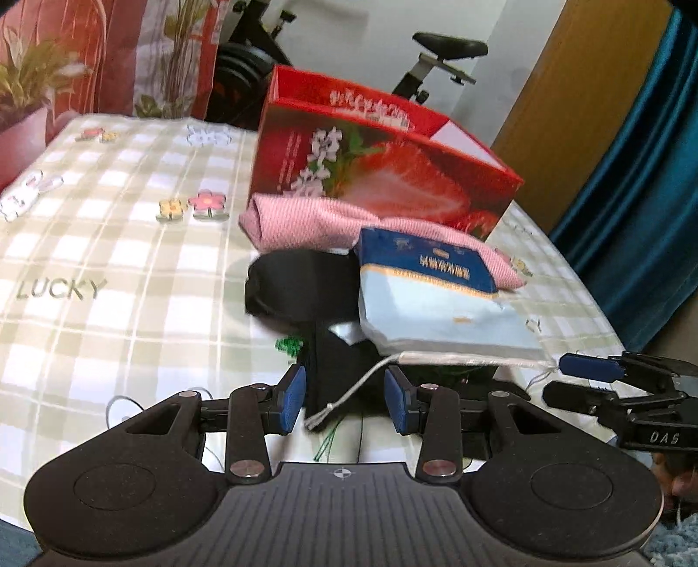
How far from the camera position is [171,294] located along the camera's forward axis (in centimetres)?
23.4

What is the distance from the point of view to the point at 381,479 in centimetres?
5.7

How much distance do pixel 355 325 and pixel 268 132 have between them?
0.615ft

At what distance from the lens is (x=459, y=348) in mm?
201

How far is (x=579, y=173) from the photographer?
71.7 cm

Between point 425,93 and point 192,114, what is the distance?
2.481 feet

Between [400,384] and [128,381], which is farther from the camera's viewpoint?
[128,381]

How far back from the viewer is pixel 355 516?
4.7cm

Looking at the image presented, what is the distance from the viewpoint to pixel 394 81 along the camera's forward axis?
112.7 centimetres

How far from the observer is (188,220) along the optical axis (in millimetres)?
297

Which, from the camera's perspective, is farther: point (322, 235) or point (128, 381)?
point (322, 235)

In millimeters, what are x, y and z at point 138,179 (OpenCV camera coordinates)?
(-245, -136, 312)

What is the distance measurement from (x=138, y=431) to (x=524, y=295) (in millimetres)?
453

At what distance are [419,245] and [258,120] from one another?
0.99m

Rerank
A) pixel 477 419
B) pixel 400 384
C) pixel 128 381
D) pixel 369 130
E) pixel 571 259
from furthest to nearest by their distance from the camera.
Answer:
pixel 571 259
pixel 369 130
pixel 128 381
pixel 400 384
pixel 477 419

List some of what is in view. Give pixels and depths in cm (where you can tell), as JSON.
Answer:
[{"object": "blue-and-white tissue pack", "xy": [436, 296], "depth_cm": 25.0}, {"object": "blue curtain", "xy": [645, 196]}, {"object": "exercise bike", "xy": [440, 56], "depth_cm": 80.9}, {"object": "green-checked cloth", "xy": [109, 270], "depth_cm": 22.5}, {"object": "folded pink cloth", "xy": [314, 222], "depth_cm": 30.3}, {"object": "white drawstring pouch", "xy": [471, 358], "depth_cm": 19.2}]

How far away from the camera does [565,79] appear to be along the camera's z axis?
54.9 centimetres

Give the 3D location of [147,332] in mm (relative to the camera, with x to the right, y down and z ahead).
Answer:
(-144, 27, 206)
